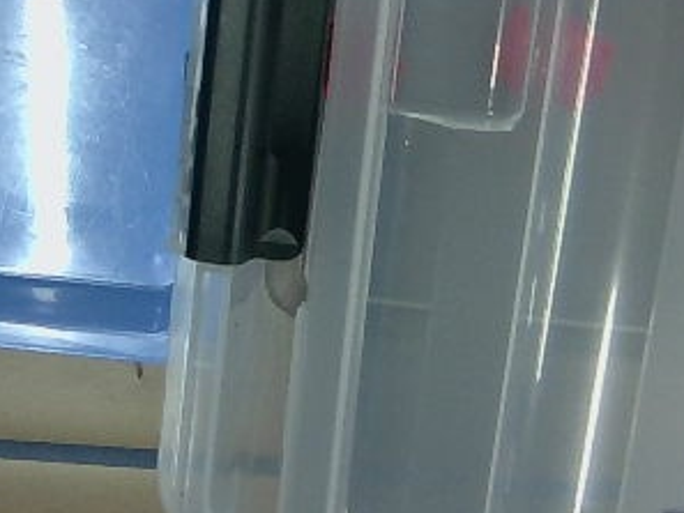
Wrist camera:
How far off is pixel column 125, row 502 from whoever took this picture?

about 19.7in

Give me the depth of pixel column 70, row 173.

about 17.8in

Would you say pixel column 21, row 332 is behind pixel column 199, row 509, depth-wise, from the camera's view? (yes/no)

yes

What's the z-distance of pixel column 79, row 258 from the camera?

about 18.2in

